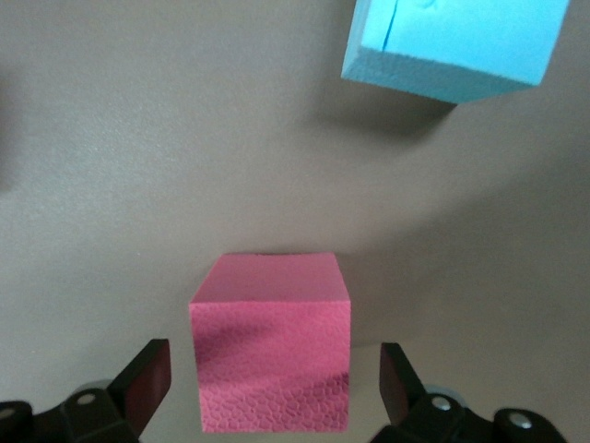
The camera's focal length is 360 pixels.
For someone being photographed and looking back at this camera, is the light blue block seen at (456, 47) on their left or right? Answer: left
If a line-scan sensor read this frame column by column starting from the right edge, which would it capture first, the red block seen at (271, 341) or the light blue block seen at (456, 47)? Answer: the light blue block
